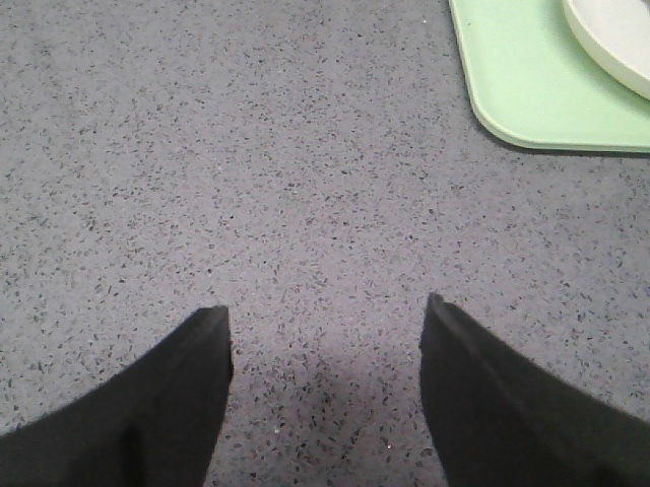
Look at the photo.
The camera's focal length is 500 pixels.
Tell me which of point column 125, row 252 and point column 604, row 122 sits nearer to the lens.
point column 125, row 252
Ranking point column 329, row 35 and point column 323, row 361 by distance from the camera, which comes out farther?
point column 329, row 35
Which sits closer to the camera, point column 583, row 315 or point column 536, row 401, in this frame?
point column 536, row 401
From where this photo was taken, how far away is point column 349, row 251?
25.6 centimeters
